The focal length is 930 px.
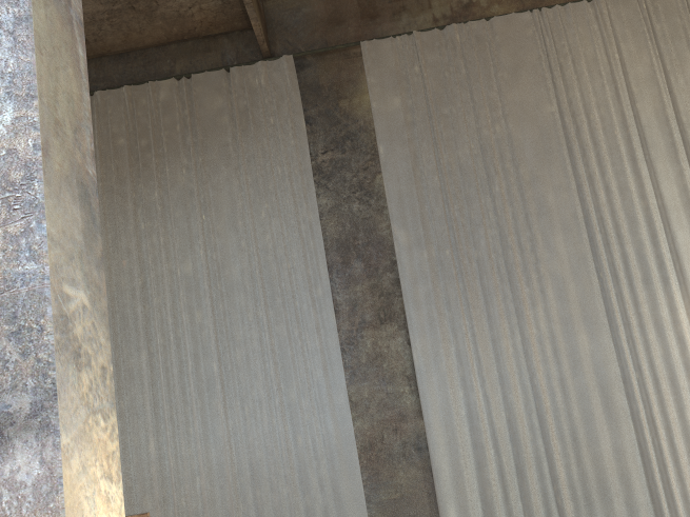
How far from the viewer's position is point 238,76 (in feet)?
44.4

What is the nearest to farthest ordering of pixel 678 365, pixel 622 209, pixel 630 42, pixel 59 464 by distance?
pixel 59 464 < pixel 678 365 < pixel 622 209 < pixel 630 42

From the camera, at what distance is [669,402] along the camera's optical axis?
11204 millimetres

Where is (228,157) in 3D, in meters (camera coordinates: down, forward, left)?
(-1.39, 13.11, 1.61)

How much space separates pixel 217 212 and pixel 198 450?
10.7ft

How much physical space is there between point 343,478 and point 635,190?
5.42 m

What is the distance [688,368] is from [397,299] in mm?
3808

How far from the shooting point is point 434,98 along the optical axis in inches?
514

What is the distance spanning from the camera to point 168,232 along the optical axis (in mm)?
12827

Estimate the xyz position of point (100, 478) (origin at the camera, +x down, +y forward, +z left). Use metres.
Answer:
(0.83, 3.50, 0.92)

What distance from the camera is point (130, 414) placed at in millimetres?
12004

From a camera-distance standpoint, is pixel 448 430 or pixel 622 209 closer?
pixel 448 430

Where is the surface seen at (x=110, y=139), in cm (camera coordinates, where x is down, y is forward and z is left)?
(-166, 1342, 330)

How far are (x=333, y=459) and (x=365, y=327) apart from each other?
5.92 feet

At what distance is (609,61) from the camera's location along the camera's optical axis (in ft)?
42.5

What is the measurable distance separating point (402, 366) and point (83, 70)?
8122 millimetres

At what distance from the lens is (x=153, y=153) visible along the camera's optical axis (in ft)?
43.4

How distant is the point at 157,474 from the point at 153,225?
3.39 metres

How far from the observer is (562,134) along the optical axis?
12657mm

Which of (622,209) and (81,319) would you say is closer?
(81,319)

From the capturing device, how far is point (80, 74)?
14.2ft

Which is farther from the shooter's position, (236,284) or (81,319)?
(236,284)

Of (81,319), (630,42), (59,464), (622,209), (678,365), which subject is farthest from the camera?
(630,42)
